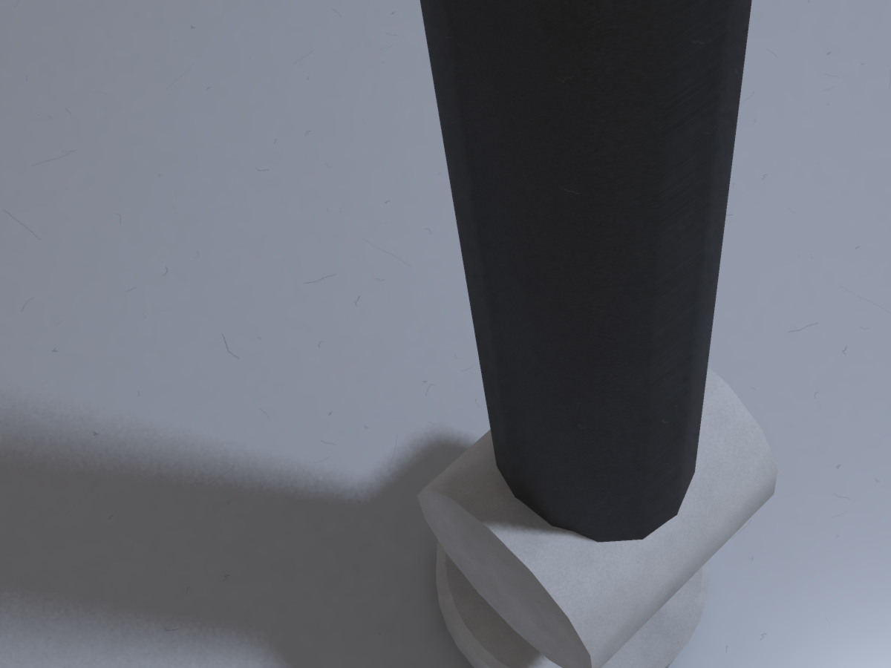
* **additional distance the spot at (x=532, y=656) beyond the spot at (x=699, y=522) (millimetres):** 93
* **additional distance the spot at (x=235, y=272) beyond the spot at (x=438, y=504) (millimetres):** 199
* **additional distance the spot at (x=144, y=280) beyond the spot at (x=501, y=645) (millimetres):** 115
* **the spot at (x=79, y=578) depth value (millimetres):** 615
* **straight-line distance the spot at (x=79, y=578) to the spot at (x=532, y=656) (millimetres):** 218
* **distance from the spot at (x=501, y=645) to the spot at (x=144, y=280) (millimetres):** 271
